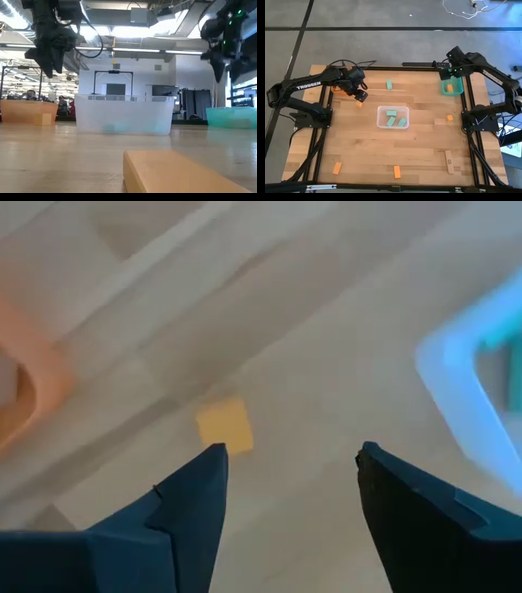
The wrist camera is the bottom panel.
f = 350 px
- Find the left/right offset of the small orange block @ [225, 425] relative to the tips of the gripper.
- left by 2.9 centimeters
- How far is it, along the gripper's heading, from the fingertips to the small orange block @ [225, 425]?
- 10.1 centimeters
